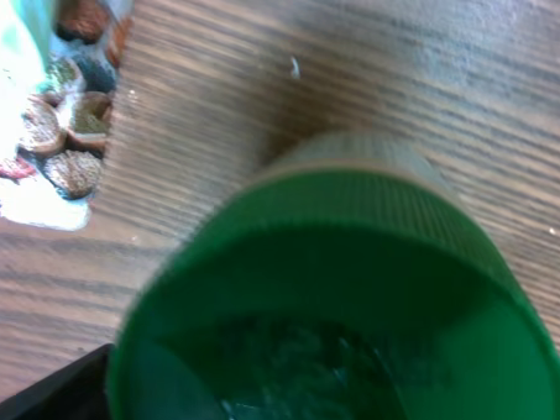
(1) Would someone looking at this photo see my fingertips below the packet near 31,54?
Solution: yes
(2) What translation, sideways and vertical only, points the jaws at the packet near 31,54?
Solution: 0.062 m left, then 0.068 m up
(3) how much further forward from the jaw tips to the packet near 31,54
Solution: 0.017 m
